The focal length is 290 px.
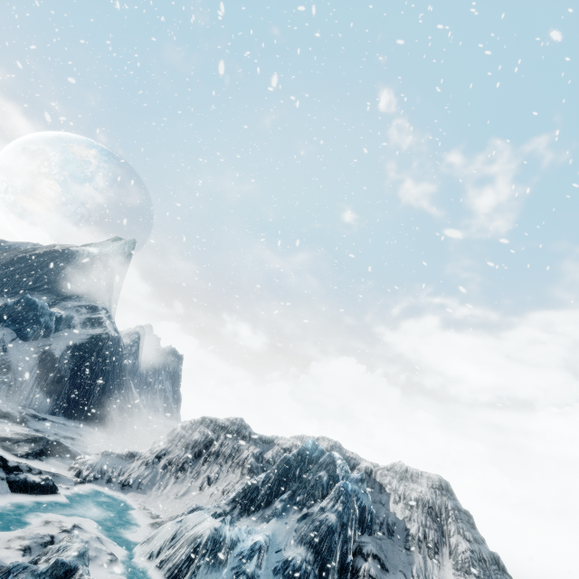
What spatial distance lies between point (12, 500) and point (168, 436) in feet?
32.5

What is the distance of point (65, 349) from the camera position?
33.6 meters

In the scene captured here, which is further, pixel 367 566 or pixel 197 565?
pixel 367 566

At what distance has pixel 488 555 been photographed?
12.2 meters

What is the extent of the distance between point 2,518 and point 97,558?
3.51 meters

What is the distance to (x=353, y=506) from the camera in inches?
511

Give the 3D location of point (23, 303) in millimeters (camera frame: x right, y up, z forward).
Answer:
(-30153, -1592, 32875)

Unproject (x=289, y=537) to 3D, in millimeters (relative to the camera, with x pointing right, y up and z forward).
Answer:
(18, -9697, 11305)

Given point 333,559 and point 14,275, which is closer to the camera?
point 333,559

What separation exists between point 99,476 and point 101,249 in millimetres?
57746

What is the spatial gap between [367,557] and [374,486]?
546 centimetres

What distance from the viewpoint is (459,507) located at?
46.1 ft

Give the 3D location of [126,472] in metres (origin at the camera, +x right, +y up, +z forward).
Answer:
(-8.66, -9.71, 15.35)

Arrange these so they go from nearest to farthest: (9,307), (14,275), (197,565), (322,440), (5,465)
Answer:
1. (197,565)
2. (5,465)
3. (322,440)
4. (9,307)
5. (14,275)

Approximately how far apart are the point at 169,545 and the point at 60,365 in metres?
30.8

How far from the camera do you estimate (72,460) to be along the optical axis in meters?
15.8

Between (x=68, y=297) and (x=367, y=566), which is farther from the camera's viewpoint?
(x=68, y=297)

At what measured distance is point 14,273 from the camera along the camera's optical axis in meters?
43.9

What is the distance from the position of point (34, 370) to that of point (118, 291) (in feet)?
113

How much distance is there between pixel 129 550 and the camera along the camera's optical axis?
31.0ft

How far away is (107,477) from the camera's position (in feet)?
47.9

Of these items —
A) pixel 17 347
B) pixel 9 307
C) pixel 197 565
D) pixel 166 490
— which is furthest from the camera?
pixel 9 307

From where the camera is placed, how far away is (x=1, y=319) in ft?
102
